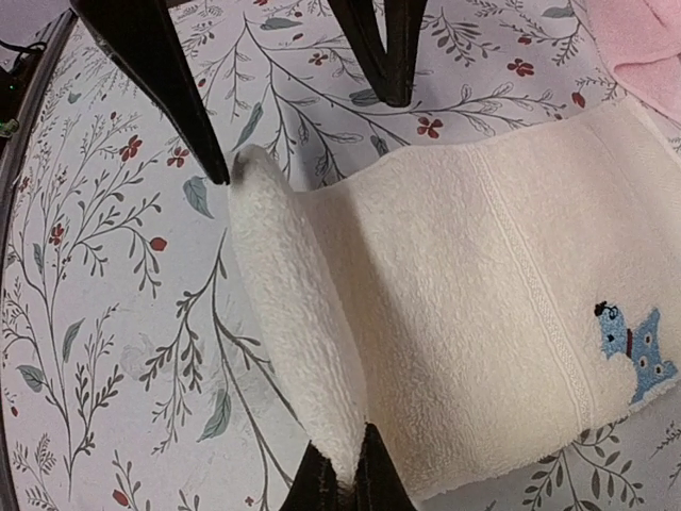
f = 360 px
Query: Compared with the spot now at the image centre, does the towel at (474, 298) slip out of the picture earlier or later when the camera turns left?
Result: earlier
Query: Is a right pan the correct fix for the towel at (474, 298) being off-centre?
Result: yes
